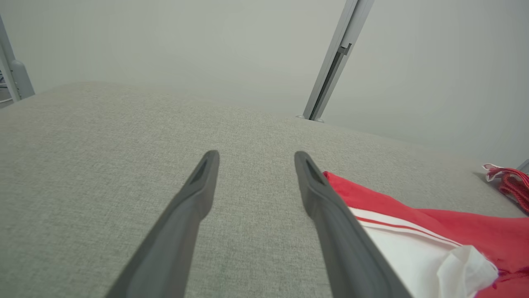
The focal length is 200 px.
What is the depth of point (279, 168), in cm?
26.3
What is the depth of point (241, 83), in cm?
67.8
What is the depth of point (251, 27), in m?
0.585
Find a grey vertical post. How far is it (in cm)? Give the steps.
Location: (331, 61)
Opposite edges: (326, 53), (346, 62)
Span in the image = √((346 - 326)² + (62 - 53)²) = 22 px
Actual span ≈ 7.2 cm
Depth = focal length × actual span / span in the image = 200 × 7.2 / 22 = 65.5 cm
